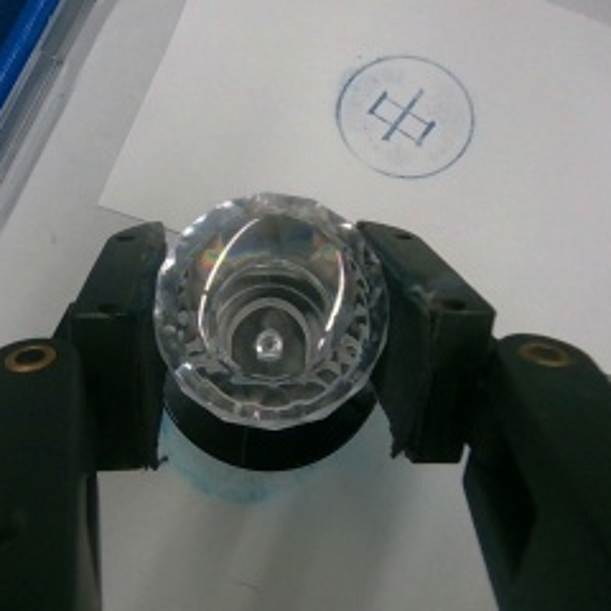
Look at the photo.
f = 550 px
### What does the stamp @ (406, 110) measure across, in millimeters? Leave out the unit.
40

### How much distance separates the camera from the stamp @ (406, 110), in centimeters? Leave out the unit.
16.0

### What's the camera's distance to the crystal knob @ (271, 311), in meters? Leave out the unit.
0.098

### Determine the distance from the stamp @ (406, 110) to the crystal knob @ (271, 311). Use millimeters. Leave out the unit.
95

